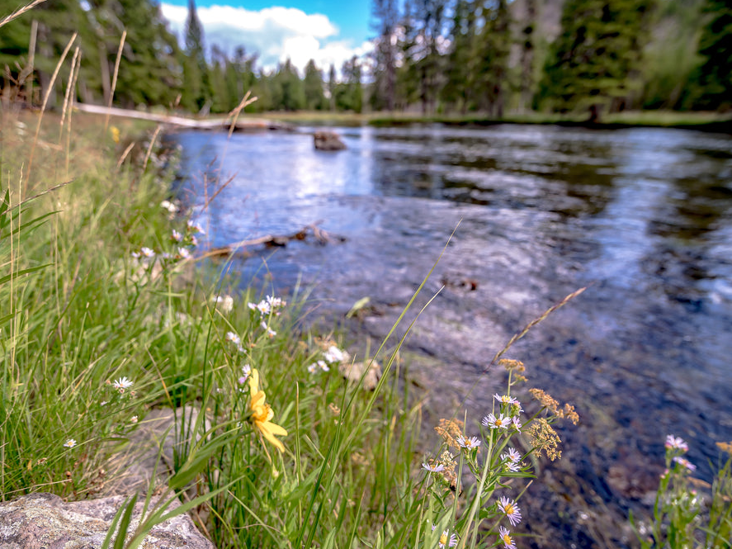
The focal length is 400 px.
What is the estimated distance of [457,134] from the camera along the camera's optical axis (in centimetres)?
2477

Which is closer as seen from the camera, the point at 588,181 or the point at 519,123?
the point at 588,181

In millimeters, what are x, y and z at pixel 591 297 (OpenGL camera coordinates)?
(2279, -233, -4100)

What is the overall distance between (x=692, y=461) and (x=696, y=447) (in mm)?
126

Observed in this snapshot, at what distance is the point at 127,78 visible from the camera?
104ft

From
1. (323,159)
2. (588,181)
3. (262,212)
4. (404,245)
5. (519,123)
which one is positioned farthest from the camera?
(519,123)

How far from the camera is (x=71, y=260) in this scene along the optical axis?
193 centimetres

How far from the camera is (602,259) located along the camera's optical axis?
5.10 meters

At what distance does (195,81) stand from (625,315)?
53397mm

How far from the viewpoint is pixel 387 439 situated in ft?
4.66

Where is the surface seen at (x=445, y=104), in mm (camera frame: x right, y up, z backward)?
(11358, 24492, -57977)

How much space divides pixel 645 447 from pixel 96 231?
334 cm

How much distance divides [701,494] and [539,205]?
6542 mm

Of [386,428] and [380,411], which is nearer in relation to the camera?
[386,428]

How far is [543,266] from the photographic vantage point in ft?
15.8

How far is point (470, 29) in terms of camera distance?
1741 inches

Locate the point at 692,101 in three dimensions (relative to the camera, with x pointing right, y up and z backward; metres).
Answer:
(29.18, 15.50, -36.40)

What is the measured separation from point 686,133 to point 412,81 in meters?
36.2

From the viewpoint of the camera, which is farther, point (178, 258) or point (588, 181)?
point (588, 181)

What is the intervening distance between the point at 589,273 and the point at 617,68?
3507 cm

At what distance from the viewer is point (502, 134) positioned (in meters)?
24.3

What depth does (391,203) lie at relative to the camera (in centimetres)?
792

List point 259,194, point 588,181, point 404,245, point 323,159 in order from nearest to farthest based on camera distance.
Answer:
point 404,245, point 259,194, point 588,181, point 323,159
